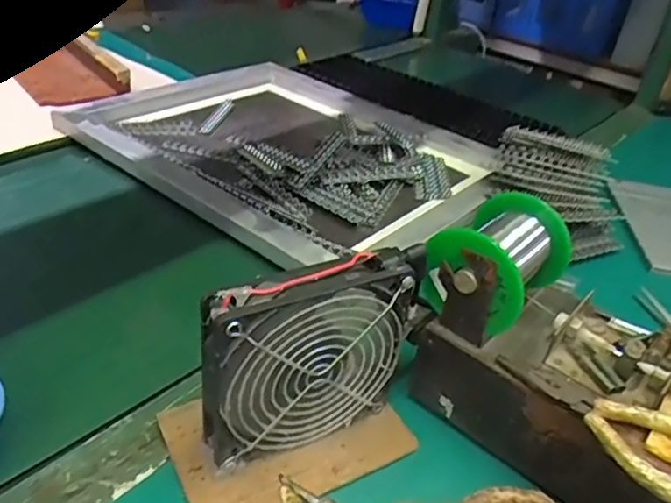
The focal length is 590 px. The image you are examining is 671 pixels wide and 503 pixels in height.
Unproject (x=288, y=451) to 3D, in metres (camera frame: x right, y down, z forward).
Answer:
(-0.029, 0.124, 0.365)

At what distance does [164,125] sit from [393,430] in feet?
1.71

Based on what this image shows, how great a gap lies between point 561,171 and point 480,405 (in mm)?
347

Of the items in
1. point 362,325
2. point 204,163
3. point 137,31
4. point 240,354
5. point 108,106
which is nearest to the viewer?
point 240,354

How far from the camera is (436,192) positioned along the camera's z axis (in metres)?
0.67

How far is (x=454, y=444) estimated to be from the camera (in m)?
0.40

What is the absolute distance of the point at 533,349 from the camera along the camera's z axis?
371 mm

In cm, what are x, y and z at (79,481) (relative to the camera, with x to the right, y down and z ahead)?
(-14.8, 13.3, 34.2)

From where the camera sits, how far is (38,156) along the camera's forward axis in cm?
68.7

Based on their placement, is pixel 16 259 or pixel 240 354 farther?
pixel 16 259

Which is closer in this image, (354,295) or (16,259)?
(354,295)

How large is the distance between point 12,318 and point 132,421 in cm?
34.7

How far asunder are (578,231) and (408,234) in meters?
0.18

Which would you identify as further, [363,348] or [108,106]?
[108,106]

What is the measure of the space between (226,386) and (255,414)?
32 mm

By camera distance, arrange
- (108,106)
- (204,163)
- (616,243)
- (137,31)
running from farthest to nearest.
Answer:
(137,31) → (108,106) → (204,163) → (616,243)

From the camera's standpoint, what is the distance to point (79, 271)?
2.150ft

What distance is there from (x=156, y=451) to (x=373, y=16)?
1.12 meters

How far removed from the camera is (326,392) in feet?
1.16

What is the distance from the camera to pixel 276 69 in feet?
3.01

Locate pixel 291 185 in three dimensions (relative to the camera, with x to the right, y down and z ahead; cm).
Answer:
(-4.8, -7.1, 63.5)

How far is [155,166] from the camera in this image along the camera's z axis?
0.64 m

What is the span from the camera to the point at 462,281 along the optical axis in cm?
35.4
